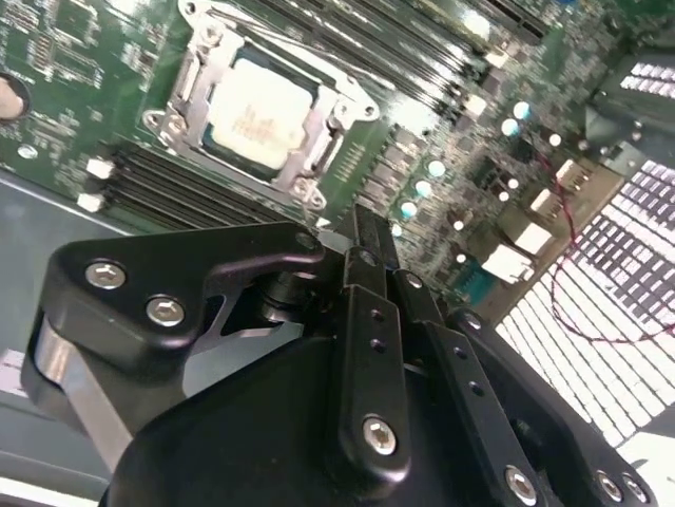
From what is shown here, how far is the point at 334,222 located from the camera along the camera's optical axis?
0.243 m

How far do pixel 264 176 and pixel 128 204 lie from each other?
79 mm

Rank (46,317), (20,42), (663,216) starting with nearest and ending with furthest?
(46,317) < (663,216) < (20,42)

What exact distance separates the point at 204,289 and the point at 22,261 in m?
0.205

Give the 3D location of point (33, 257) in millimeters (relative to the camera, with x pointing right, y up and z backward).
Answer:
(-162, -3, -221)

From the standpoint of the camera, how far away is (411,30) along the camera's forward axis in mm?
193

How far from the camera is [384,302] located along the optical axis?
99 mm

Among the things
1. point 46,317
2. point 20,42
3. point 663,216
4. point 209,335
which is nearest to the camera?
point 46,317

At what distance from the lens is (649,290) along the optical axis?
16.3 centimetres

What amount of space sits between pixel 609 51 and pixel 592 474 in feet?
0.675

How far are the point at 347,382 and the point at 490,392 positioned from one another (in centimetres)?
3.4

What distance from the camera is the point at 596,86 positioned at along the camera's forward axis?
0.210 meters

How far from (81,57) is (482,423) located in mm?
228

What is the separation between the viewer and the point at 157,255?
0.081 meters

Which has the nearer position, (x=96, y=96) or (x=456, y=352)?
(x=456, y=352)

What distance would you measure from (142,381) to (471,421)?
0.056 metres

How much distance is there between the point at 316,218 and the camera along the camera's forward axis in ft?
0.790

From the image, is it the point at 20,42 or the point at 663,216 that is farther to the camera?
the point at 20,42

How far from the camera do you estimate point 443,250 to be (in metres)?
0.254

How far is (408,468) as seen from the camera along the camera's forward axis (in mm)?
61

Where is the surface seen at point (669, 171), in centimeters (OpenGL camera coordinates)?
(14.3, 3.4, -17.8)

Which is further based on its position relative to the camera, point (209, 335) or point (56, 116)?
point (56, 116)

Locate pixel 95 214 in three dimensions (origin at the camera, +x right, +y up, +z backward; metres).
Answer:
(-0.135, 0.020, -0.232)
